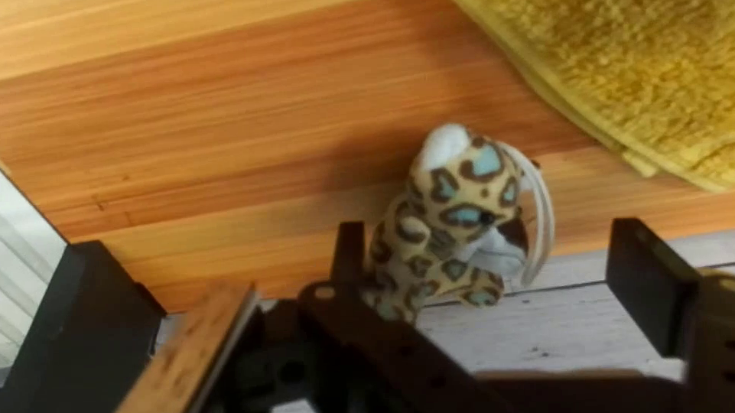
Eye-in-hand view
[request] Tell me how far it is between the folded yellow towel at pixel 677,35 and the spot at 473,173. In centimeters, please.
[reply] Around 5.5 cm
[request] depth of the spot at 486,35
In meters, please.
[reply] Around 0.137 m
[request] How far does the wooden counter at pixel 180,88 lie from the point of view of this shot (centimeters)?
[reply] Around 15.2 cm
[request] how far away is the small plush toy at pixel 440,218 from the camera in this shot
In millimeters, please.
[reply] Around 143 mm
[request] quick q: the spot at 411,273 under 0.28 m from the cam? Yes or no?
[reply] Yes
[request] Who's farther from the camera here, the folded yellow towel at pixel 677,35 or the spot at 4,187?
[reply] The spot at 4,187
